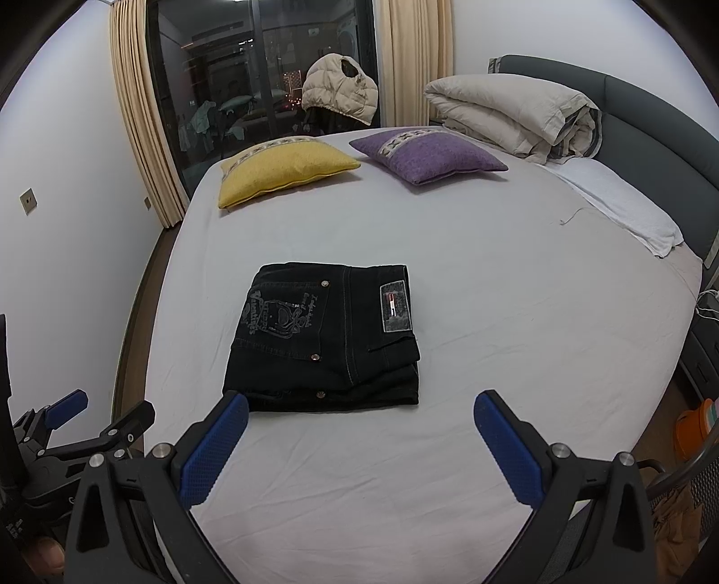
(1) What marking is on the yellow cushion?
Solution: It has a pale decorative band with a pattern running along it.
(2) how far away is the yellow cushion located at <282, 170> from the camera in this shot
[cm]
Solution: I'd say 75.3 cm.
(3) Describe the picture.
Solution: A folded black garment lies on a large bed with a white sheet, with yellow and purple cushions and folded bedding behind it and gripper jaws in the foreground.
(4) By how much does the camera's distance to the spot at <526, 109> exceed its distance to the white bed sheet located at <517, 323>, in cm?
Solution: I'd say 60.5 cm.
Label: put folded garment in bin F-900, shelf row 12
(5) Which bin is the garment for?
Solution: The garment is for bin F-900.
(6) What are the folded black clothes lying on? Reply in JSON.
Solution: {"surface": "bed with a white sheet"}
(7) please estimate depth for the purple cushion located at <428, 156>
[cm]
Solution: I'd say 78.4 cm.
